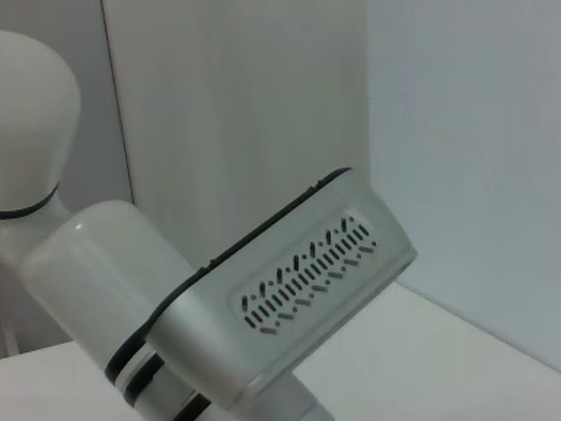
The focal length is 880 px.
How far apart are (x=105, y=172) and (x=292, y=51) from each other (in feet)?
2.87

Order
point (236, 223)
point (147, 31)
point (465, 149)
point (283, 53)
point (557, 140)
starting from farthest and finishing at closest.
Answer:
point (147, 31), point (236, 223), point (283, 53), point (465, 149), point (557, 140)

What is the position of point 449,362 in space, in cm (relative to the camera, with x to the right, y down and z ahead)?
(13.6, 12.2, 70.2)

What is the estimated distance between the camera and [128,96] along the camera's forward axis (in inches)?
80.34

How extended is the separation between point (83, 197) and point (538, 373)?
5.135 feet

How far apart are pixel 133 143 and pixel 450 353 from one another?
4.851 feet

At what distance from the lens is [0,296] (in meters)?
1.94

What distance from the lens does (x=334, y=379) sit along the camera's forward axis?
68.6 centimetres

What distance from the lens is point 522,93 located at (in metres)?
0.66

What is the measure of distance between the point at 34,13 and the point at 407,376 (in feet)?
4.93

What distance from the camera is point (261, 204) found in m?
1.54

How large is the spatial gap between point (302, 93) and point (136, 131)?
0.80m

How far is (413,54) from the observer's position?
78.0cm

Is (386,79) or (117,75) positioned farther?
(117,75)

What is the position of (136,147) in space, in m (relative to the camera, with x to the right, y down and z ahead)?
(-0.334, -0.145, 2.072)

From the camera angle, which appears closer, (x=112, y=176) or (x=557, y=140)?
(x=557, y=140)

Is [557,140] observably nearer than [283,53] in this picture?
Yes

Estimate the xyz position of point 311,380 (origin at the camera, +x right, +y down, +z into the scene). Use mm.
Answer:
(24, 134, 686)

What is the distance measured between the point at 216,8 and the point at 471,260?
92.8 cm

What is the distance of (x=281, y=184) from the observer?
4.769 ft

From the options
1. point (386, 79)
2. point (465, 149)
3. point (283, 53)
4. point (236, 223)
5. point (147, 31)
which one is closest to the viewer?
point (465, 149)

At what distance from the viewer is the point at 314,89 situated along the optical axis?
1.31 meters

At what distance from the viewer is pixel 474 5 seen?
696mm
